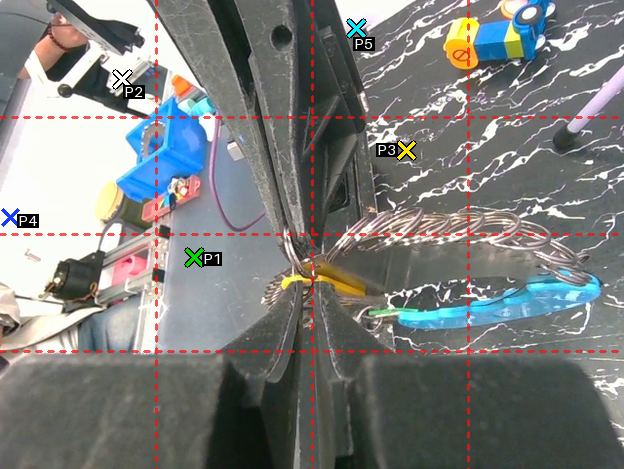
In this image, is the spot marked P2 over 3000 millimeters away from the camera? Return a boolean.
False
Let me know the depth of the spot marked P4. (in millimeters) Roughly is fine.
1980 millimeters
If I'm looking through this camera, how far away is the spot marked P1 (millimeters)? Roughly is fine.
816 millimeters
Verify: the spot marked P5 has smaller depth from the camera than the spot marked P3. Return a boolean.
False
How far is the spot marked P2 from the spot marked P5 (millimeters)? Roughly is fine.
965 millimeters
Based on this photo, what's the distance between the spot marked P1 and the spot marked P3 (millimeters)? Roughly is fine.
493 millimeters
